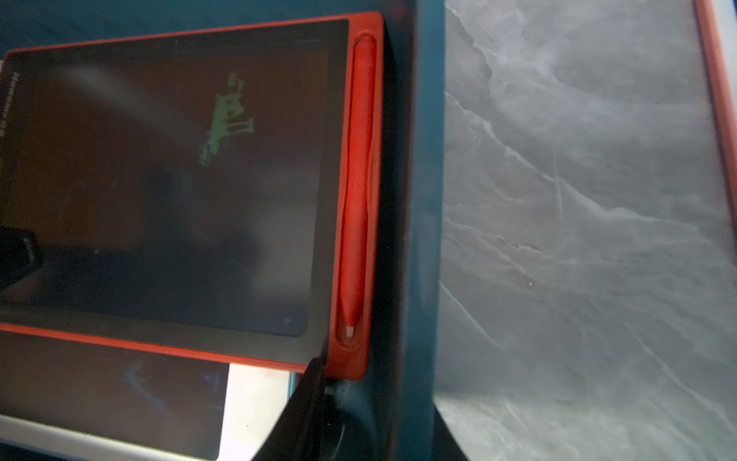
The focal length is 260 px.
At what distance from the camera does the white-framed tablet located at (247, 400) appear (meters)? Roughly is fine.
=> 0.10
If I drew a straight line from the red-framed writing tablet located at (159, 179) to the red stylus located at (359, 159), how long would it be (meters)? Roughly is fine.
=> 0.10
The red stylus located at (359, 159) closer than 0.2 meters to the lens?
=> Yes.
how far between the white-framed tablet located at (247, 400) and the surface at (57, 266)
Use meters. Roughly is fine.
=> 0.11
